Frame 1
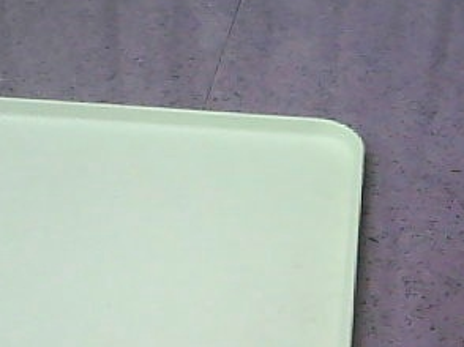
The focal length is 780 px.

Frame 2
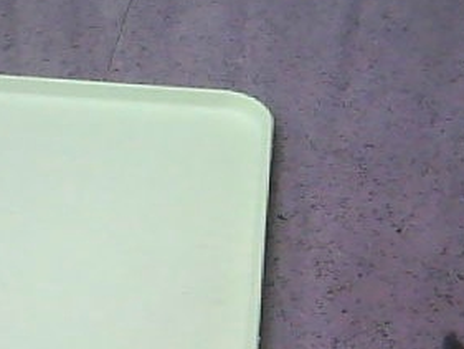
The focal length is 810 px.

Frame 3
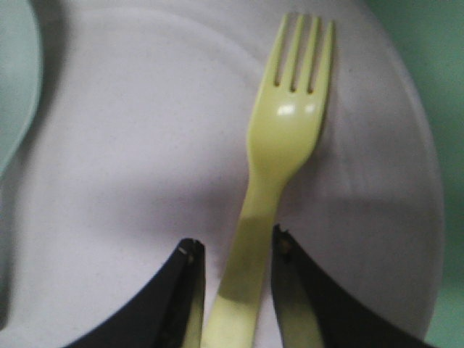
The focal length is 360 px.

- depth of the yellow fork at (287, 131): 5.1 inches.
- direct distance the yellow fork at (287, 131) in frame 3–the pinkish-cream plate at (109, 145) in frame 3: 2.8 inches.
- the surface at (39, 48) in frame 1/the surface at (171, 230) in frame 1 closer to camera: The surface at (171, 230) in frame 1.
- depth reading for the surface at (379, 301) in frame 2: 15.7 inches.
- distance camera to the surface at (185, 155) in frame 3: 5.7 inches.
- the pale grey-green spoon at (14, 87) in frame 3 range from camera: 5.3 inches.
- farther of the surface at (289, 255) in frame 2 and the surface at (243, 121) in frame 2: The surface at (243, 121) in frame 2.
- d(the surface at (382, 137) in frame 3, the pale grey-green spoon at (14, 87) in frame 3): 5.3 inches.
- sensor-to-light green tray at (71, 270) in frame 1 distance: 16.8 inches.
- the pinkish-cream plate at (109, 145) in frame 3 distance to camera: 5.8 inches.
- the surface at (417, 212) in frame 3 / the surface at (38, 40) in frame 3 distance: 5.8 inches.
